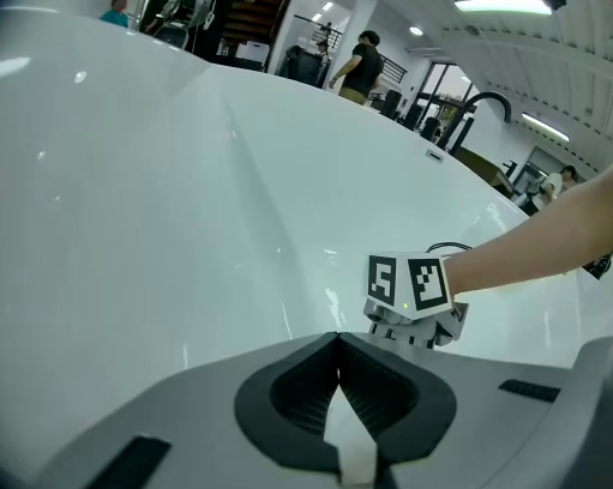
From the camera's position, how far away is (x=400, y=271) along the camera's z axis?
17.6cm

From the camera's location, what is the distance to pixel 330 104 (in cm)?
38.4

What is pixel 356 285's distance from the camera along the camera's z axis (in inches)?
21.92

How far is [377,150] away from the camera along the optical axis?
0.477 meters

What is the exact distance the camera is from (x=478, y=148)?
12.597 ft

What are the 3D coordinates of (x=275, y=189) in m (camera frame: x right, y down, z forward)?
(-0.083, -0.142, 0.466)

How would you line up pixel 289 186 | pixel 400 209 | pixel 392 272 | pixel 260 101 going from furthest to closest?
pixel 400 209 > pixel 289 186 > pixel 260 101 > pixel 392 272

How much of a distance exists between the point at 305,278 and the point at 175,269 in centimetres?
32.7

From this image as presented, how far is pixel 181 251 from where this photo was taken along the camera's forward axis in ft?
1.185

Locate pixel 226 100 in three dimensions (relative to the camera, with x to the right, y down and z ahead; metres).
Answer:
(-0.182, -0.307, 0.322)

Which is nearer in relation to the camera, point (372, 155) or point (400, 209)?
point (372, 155)

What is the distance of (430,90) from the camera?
512.3 cm

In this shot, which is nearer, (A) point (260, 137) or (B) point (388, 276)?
(B) point (388, 276)

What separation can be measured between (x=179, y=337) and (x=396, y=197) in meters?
0.752

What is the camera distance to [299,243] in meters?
0.557

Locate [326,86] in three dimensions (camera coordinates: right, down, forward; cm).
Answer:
(21.9, -229.9, 214.7)

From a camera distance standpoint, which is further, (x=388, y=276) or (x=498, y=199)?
(x=498, y=199)

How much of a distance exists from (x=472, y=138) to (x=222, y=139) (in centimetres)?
731.4

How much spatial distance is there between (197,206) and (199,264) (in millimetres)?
124

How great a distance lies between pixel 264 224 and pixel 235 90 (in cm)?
32.6

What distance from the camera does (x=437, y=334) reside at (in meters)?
0.169

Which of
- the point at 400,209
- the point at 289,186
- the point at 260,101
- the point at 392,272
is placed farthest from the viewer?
the point at 400,209

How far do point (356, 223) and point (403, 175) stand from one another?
237 mm
